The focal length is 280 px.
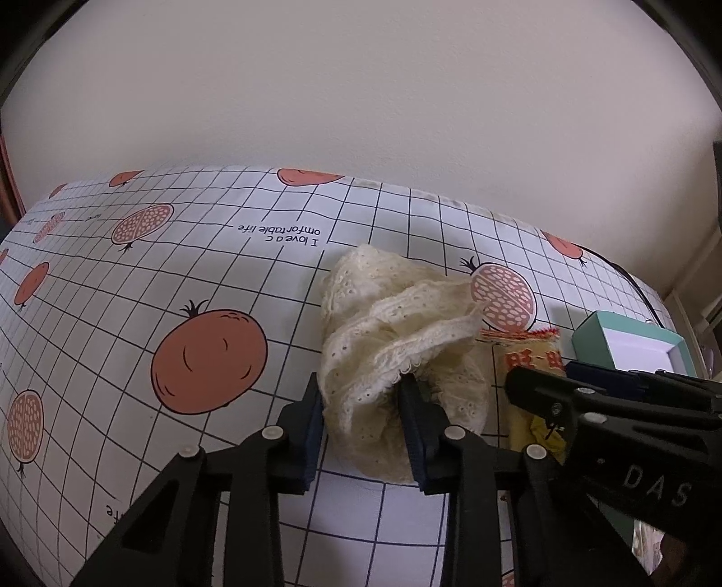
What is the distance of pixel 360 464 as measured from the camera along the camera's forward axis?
96 millimetres

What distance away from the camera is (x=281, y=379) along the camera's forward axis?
0.129 metres

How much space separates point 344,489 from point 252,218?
200 mm

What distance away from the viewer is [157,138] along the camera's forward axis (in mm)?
259

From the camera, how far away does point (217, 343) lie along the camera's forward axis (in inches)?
5.35

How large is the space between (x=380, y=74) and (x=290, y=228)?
0.616 feet

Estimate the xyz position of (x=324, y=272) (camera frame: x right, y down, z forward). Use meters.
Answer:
(-0.023, -0.023, 0.175)

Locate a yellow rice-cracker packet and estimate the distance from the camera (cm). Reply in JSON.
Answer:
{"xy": [533, 357], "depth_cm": 12.3}

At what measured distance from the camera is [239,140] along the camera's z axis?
27.0 cm

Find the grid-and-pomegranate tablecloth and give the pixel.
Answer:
[113,343]

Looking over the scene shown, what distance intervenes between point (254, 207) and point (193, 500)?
22.1 centimetres

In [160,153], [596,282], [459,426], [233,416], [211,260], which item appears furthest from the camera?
[160,153]

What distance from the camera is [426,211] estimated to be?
235 mm

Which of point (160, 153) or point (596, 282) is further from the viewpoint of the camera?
point (160, 153)

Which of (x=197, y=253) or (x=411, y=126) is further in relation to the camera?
(x=411, y=126)

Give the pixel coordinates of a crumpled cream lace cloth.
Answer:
(388,325)

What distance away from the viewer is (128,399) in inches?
4.17

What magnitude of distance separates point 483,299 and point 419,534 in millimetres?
150

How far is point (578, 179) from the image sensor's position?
0.230 metres

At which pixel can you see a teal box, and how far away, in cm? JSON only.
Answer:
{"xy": [591, 334], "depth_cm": 14.3}

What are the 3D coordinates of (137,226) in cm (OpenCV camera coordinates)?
(-20.8, -7.7, 19.1)
